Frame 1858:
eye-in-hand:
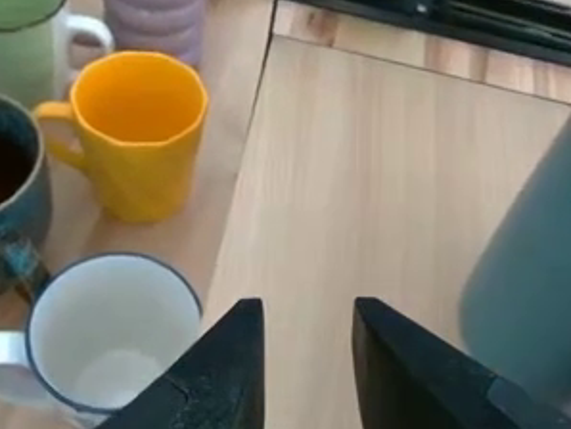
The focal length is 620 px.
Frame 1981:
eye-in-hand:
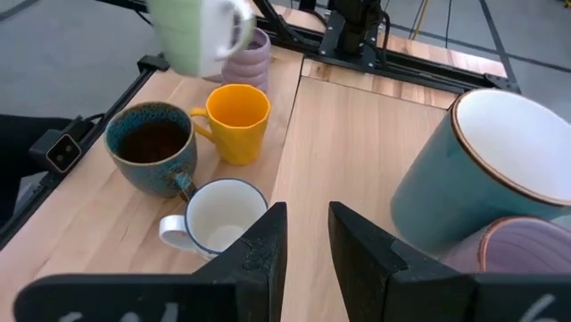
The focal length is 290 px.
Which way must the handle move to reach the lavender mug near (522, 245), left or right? Right
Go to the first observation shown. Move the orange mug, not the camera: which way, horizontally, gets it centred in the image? Right
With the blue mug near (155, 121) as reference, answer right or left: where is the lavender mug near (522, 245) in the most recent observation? Right
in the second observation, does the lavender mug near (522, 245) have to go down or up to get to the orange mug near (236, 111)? Up
